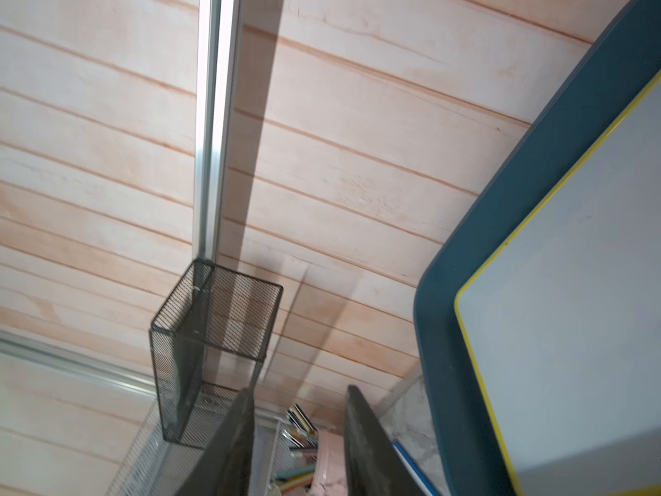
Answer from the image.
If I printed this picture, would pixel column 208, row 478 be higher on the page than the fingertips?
no

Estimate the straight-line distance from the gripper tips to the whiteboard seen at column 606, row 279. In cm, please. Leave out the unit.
27.4

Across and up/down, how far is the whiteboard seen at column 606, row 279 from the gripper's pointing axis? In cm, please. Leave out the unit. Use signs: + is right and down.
24.2, 3.4

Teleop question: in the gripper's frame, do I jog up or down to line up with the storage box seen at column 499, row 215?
down

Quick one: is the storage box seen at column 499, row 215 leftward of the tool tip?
no

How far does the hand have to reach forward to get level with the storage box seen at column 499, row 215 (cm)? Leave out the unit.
22.9

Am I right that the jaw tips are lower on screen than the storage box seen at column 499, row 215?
yes

